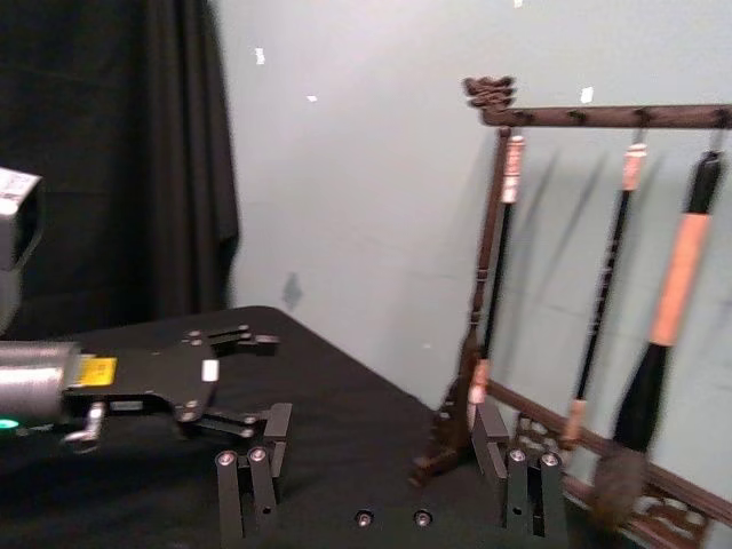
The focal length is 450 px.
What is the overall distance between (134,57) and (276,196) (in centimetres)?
42.6

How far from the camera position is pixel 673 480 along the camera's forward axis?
0.299 meters

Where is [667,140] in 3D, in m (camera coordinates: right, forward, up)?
(0.223, 0.327, 0.099)

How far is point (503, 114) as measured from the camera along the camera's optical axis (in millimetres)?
357

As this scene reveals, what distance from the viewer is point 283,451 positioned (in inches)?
5.63

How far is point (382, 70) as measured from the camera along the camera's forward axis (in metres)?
0.561

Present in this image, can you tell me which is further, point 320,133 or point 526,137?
point 320,133

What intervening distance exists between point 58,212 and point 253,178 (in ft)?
1.299

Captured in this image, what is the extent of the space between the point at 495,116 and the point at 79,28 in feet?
2.818

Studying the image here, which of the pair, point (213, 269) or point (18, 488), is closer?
point (18, 488)

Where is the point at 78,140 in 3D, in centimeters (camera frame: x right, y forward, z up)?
(-56.0, 87.8, 26.5)

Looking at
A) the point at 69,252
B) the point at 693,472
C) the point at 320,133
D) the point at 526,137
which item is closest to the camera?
the point at 693,472

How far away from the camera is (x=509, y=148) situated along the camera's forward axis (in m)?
0.344

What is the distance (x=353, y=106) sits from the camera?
616mm

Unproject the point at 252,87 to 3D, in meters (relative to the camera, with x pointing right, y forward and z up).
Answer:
(-0.207, 0.837, 0.350)

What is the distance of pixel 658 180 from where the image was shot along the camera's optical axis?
335 mm

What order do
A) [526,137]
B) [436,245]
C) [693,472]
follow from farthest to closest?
1. [436,245]
2. [526,137]
3. [693,472]

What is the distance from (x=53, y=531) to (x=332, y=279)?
17.85 inches

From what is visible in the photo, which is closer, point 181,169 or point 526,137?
point 526,137

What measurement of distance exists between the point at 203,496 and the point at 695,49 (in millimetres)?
522

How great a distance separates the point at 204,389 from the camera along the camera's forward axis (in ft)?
1.065

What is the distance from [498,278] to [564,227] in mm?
86

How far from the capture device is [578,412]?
0.332 m
